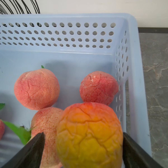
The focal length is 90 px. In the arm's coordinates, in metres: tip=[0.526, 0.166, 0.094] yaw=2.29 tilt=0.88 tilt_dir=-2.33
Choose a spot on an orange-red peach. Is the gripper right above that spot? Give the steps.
Orange-red peach: at (90, 135)
Going straight down, the gripper lands at: (82, 137)
Error right in the image ~ 0.008 m
Error up in the image ~ 0.003 m
Image right, in the arm's axes = (cos(yaw), sin(yaw)) = (cos(2.29), sin(2.29)) = (-0.659, 0.752)
Image up, in the arm's axes = (-sin(yaw), cos(yaw)) = (-0.752, -0.659)
Move = error right * image right + error up * image up = 0.008 * (-0.659, 0.752) + 0.003 * (-0.752, -0.659) = (-0.008, 0.004) m
Goal = tip + move = (0.526, 0.166) + (-0.008, 0.004) = (0.518, 0.170) m
Length of the move = sqrt((-0.008)**2 + 0.004**2) = 0.009 m
Lined up (within 0.02 m)? 0.009 < 0.02, so yes
